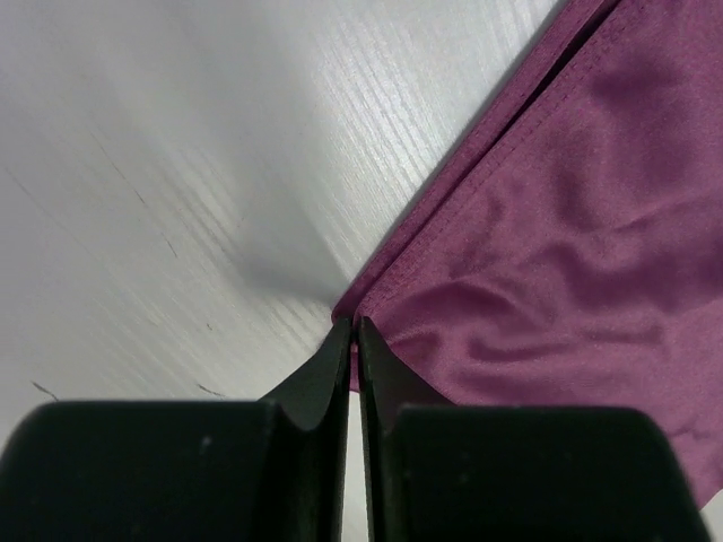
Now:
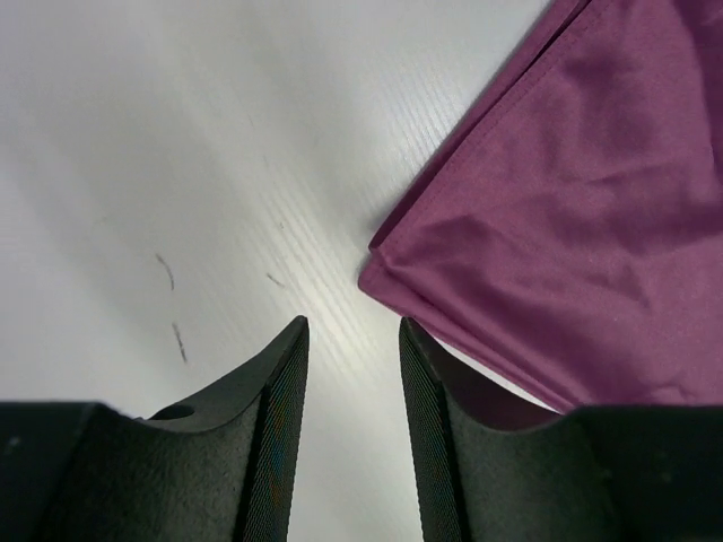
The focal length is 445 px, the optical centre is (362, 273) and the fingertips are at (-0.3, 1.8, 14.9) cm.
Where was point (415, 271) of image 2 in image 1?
[395, 348]
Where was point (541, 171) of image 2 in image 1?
[553, 217]
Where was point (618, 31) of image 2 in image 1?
[663, 30]
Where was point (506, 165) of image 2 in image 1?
[510, 215]
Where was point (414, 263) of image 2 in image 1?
[393, 339]
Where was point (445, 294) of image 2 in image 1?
[433, 371]
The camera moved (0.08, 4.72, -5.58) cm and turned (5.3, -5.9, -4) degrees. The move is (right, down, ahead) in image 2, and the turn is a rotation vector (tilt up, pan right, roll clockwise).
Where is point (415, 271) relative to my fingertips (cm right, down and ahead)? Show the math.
In image 1: (395, 348)
Lens distortion: small
With the camera's turn undone = (395, 348) rotated by (-5.3, 5.9, 4) degrees = (436, 396)
Disparity in y = 396 − 271 = 125 px
Pixels from centre = 396 − 273 = 123 px
Depth = (focal length × move down − pixels from centre × move ahead) ÷ disparity = (445 × 4.72 − 123 × (-5.58)) ÷ 125 = (2100.4 − (-686.34)) ÷ 125 = 2786.74 ÷ 125 = 22.3 cm
Right of the camera = (x − centre x) × depth ÷ focal length = (415 − 362) × 22.3 ÷ 445 = 2.7 cm
Down from the camera = (y − centre y) × depth ÷ focal length = (271 − 273) × 22.3 ÷ 445 = -0.1 cm
Offset = (right, down, depth) − fingertips = (2.7, -0.1, 22.3) − (-0.3, 1.8, 14.9) = (3.0, -1.9, 7.4) cm
Between the fingers? no
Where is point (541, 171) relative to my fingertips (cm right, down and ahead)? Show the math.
In image 1: (553, 217)
Lens distortion: small
With the camera's turn undone = (553, 217) rotated by (-5.3, 5.9, 4) degrees = (611, 272)
Disparity in y = 272 − 171 = 101 px
Pixels from centre = 272 − 273 = -1 px
Depth = (focal length × move down − pixels from centre × move ahead) ÷ disparity = (445 × 4.72 − (-1) × (-5.58)) ÷ 101 = (2100.4 − 5.58) ÷ 101 = 2094.82 ÷ 101 = 20.7 cm
Right of the camera = (x − centre x) × depth ÷ focal length = (541 − 362) × 20.7 ÷ 445 = 8.3 cm
Down from the camera = (y − centre y) × depth ÷ focal length = (171 − 273) × 20.7 ÷ 445 = -4.7 cm
Offset = (right, down, depth) − fingertips = (8.3, -4.7, 20.7) − (-0.3, 1.8, 14.9) = (8.6, -6.5, 5.8) cm
Between the fingers? no
